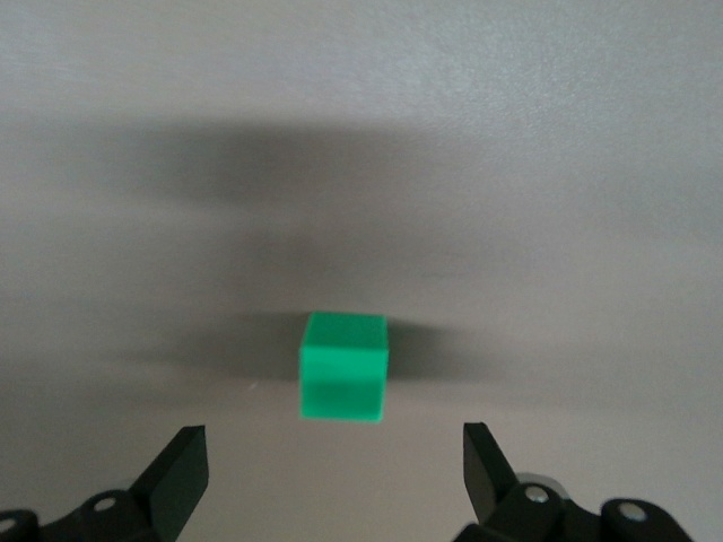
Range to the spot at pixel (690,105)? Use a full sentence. The z-distance from the camera to the spot at pixel (690,105) is 17.4 cm.
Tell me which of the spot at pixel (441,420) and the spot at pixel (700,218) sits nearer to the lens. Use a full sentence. Out of the spot at pixel (441,420) and the spot at pixel (700,218), closest to the camera is the spot at pixel (700,218).
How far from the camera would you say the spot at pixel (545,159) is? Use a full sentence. Measured from the camera, the spot at pixel (545,159) is 18.3 cm away.
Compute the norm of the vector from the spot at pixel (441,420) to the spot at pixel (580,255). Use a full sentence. The segment joining the spot at pixel (441,420) and the spot at pixel (580,255) has a length of 10.7 cm.
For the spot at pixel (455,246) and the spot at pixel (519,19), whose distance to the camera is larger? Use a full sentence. Of the spot at pixel (455,246) and the spot at pixel (519,19), the one with the larger depth is the spot at pixel (455,246).
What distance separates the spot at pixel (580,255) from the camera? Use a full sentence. The spot at pixel (580,255) is at a depth of 19.7 cm.
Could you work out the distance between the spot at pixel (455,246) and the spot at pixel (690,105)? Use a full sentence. The real-world distance between the spot at pixel (455,246) and the spot at pixel (690,105) is approximately 10.9 cm.
